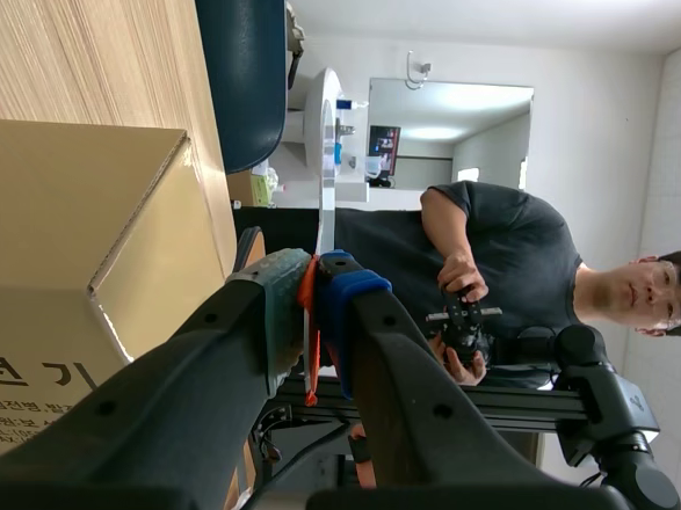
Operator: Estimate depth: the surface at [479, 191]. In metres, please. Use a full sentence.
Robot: The z-distance from the camera to the surface at [479, 191] is 1.050 m.
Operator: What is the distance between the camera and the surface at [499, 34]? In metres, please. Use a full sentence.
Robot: Measured from the camera, the surface at [499, 34] is 2.220 m away.
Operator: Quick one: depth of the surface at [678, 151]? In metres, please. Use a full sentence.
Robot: The surface at [678, 151] is at a depth of 2.110 m.
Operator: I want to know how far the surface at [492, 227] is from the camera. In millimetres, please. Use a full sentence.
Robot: In this image, the depth of the surface at [492, 227] is roughly 1058 mm.
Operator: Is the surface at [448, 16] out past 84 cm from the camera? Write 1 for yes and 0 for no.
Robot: 1
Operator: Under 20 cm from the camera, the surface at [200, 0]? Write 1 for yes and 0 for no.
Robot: 0
